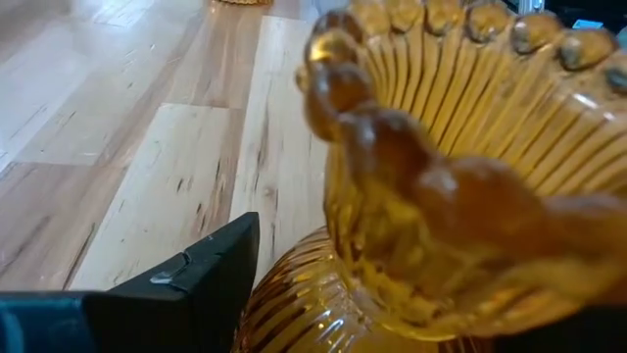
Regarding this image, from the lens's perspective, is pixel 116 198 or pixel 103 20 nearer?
pixel 116 198

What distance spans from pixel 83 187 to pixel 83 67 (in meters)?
0.103

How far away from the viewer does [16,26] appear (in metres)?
0.209

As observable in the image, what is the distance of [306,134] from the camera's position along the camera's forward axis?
0.178 meters

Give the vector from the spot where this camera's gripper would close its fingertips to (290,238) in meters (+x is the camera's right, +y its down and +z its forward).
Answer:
(-0.020, 0.005, 0.019)

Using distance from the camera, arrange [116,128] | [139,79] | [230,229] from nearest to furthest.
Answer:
[230,229] < [116,128] < [139,79]

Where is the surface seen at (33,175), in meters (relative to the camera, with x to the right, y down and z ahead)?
(-0.117, -0.002, 0.131)

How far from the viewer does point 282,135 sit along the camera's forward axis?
0.572 ft

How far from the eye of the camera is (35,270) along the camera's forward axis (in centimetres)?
10.4

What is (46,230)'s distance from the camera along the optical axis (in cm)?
11.4

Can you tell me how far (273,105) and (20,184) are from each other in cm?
12.4

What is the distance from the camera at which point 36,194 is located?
4.90 inches

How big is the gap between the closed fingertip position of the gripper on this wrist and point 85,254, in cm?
9.1

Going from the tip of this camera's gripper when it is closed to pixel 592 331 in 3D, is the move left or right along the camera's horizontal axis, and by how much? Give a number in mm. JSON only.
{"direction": "right", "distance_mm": 33}

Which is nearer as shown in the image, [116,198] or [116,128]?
[116,198]

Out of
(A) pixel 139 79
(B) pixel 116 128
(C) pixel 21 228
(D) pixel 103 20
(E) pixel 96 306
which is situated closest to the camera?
(E) pixel 96 306

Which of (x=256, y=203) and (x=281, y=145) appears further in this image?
(x=281, y=145)

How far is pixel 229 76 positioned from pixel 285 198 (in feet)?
0.356

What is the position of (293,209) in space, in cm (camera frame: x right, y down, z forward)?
(-1.0, 1.3, 14.0)

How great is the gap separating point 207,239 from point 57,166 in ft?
0.333

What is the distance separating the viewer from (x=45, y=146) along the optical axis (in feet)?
0.466

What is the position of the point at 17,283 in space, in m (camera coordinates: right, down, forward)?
(-0.095, 0.033, 0.100)

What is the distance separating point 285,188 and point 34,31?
0.688ft

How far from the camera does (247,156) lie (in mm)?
159

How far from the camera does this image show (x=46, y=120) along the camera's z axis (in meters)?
0.154

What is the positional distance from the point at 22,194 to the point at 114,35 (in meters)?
0.149

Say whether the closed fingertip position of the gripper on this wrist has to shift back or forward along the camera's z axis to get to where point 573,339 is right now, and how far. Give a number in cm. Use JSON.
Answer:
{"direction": "back", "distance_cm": 5.7}
